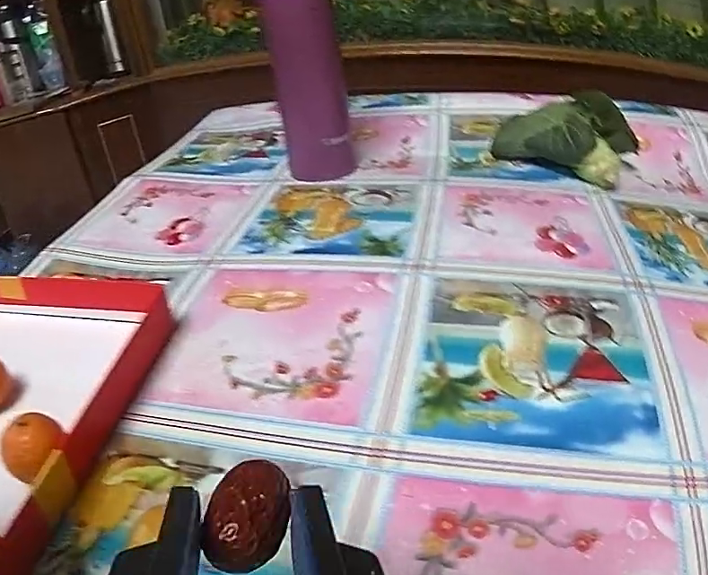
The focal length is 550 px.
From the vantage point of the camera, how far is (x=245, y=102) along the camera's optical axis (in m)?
1.39

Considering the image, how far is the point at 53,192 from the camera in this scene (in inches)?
58.49

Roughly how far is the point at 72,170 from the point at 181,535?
1593 millimetres

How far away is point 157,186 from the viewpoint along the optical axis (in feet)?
1.67

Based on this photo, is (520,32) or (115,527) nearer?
(115,527)

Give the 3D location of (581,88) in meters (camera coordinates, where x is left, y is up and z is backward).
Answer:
(-0.551, 0.477, -1.176)

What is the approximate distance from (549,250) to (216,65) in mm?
1218

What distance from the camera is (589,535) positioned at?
0.19 meters

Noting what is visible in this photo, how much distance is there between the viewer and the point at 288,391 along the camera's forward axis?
267mm

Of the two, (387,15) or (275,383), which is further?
(387,15)

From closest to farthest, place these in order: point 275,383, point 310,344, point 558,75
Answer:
point 275,383
point 310,344
point 558,75

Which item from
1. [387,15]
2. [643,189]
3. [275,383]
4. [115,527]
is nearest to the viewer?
[115,527]

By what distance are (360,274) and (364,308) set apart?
0.118 ft

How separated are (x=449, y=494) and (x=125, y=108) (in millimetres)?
1495

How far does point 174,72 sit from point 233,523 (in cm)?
148.4

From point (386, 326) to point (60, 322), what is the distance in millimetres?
203

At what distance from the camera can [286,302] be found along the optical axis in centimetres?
33.2

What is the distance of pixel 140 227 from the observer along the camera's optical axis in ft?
1.44

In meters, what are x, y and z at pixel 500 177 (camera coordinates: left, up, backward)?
(-0.133, 0.100, -0.478)

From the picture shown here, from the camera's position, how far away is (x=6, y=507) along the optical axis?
0.20m

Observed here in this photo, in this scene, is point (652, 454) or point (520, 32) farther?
point (520, 32)

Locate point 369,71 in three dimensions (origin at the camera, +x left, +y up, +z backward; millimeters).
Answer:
(-55, 527, -1281)

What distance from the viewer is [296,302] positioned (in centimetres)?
33.1
